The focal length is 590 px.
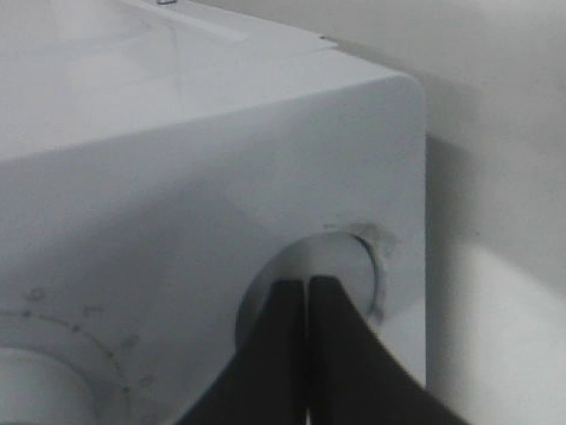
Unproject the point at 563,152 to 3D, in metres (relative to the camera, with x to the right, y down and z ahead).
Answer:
(0.053, -0.011, 0.113)

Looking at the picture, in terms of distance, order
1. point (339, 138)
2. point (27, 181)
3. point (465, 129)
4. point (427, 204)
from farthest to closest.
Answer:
point (427, 204) → point (465, 129) → point (339, 138) → point (27, 181)

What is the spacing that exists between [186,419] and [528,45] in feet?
0.298

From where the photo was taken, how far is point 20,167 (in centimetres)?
8.8

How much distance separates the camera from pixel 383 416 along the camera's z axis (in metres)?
0.073

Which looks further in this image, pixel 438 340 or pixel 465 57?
pixel 438 340

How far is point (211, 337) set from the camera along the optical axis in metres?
0.113

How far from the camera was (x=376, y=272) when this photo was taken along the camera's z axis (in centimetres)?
12.6

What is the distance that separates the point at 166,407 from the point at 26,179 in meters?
0.051

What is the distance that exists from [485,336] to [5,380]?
0.356 ft

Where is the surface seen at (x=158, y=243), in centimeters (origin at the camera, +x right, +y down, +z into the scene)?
(-2.1, 0.5, 10.2)

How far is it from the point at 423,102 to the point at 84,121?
6.4 centimetres

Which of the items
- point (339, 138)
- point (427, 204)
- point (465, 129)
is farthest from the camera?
point (427, 204)

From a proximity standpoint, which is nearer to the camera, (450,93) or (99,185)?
(99,185)

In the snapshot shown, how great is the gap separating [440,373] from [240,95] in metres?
0.105

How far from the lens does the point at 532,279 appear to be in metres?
0.130

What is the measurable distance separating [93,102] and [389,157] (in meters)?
0.058

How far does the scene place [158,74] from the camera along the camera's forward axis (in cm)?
12.9

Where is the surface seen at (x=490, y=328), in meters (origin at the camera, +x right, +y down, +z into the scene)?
(0.051, 0.028, 0.147)

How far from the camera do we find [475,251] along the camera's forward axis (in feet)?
0.474

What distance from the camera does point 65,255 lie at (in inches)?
3.76

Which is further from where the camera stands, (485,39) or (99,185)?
(485,39)

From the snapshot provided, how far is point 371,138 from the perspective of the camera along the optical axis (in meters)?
0.114
